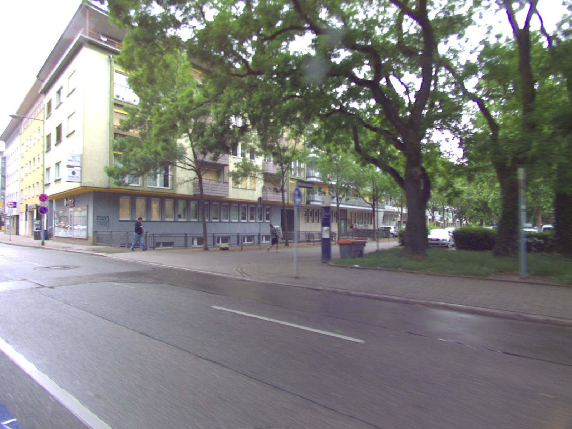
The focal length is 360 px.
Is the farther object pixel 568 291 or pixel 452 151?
pixel 452 151

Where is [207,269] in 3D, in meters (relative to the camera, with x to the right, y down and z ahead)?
(-2.86, 1.92, 12.71)

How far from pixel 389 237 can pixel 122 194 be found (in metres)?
35.3

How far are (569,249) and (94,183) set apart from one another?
25217mm

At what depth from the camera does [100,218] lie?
23.9m

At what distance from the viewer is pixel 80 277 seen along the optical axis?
9.99 metres

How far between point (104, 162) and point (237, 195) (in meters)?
13.1

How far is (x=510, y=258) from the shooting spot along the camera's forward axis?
1216cm

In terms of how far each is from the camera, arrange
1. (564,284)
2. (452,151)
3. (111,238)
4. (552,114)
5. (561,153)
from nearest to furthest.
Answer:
1. (564,284)
2. (561,153)
3. (552,114)
4. (452,151)
5. (111,238)

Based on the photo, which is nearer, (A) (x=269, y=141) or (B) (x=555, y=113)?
(B) (x=555, y=113)

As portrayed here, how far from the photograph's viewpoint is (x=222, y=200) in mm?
32238

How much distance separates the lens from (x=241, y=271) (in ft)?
39.7

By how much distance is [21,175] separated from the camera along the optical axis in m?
45.3

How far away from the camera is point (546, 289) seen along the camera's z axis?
27.7ft

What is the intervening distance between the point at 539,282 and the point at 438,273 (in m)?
2.30

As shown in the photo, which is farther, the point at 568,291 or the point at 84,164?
the point at 84,164

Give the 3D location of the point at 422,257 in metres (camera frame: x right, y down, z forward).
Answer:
(4.55, 1.40, 12.31)

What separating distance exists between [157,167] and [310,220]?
3041 cm

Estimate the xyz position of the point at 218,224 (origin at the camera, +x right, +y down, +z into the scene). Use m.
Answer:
(-6.33, 0.90, 33.04)

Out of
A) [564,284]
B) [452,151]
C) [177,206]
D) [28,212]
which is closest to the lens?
[564,284]

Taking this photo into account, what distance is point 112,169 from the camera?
19569 millimetres

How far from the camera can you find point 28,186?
4101 centimetres

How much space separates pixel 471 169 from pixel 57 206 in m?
32.2
